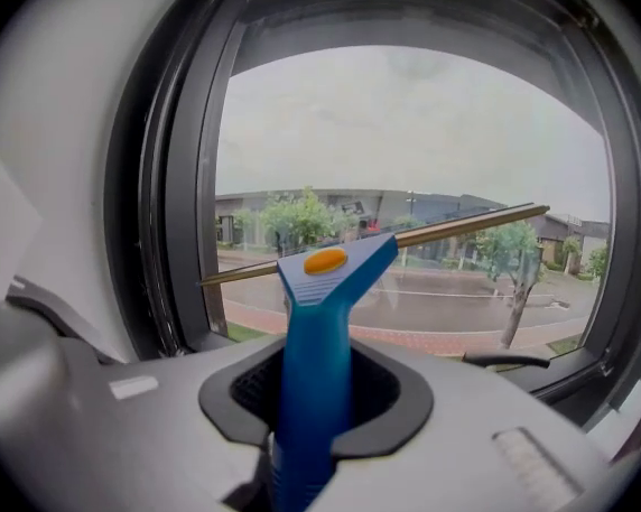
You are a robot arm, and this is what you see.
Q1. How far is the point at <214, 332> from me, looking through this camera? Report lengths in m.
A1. Depth: 0.259 m.

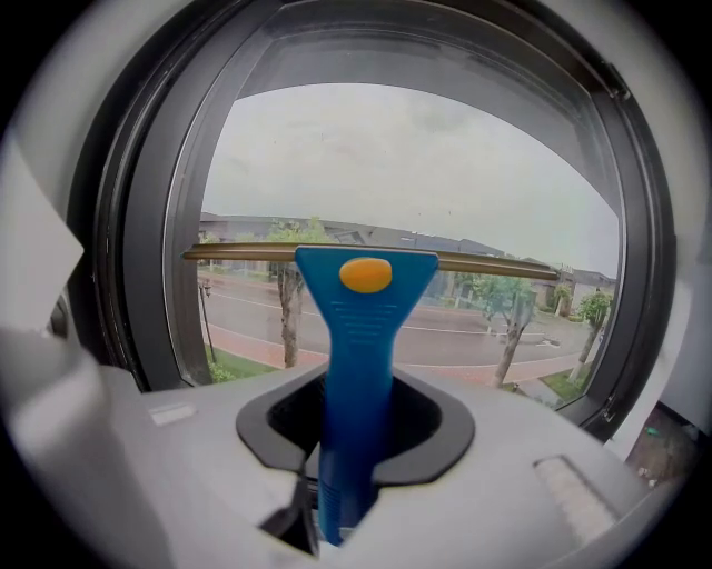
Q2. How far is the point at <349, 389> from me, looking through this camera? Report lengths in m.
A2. Depth: 0.070 m.

